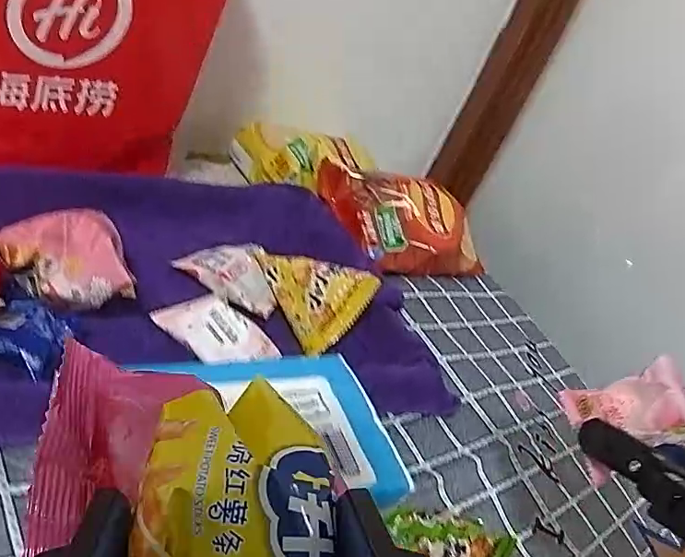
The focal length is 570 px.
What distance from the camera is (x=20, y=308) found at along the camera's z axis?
0.278 m

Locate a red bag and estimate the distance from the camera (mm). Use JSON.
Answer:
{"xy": [65, 13], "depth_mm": 313}

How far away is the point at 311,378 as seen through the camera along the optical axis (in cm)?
28.0

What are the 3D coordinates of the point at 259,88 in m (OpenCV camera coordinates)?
(-0.082, -0.207, 0.585)

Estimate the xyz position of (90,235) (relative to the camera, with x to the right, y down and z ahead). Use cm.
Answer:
(-13.8, -2.7, 29.3)

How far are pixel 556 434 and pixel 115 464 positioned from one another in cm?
43.7

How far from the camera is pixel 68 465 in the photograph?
10.8 cm

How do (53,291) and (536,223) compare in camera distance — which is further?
(536,223)

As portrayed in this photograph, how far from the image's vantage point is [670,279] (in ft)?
1.988

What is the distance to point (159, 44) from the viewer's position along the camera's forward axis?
368 millimetres

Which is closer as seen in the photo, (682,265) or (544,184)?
(682,265)

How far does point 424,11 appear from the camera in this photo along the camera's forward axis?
0.634 m

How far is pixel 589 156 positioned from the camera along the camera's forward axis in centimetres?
68.4

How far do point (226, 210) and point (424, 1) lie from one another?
0.384m

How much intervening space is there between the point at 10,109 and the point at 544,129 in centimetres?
64.9

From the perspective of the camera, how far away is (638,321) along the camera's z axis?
0.639 metres

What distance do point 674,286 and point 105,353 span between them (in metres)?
0.620

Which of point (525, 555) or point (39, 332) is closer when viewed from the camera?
point (39, 332)
